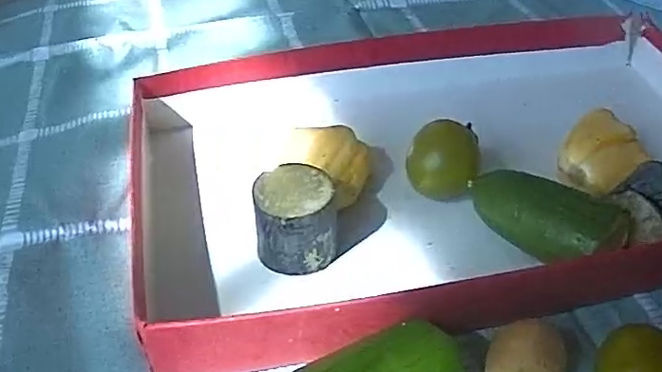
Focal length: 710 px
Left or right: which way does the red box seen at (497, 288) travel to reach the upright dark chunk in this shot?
left

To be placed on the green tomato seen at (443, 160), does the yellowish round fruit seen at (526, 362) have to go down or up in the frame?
up

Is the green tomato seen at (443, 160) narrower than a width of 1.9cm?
No.

